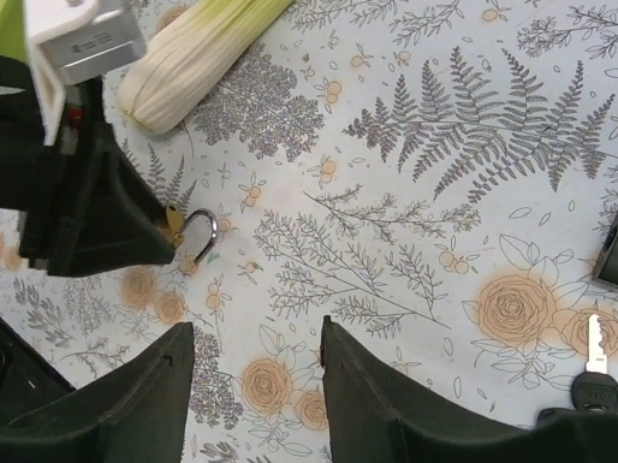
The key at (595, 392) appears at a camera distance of 24.9 cm.
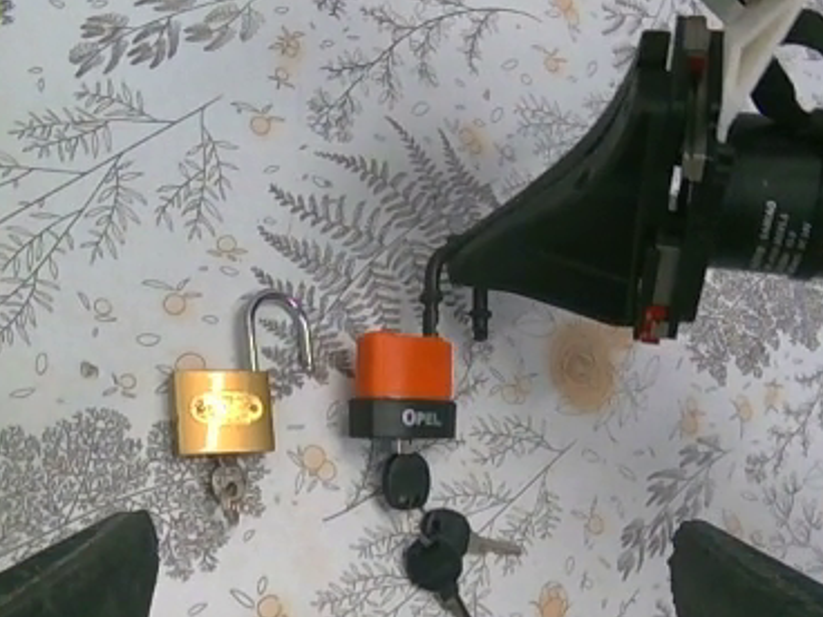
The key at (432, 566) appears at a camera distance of 36.1 cm.
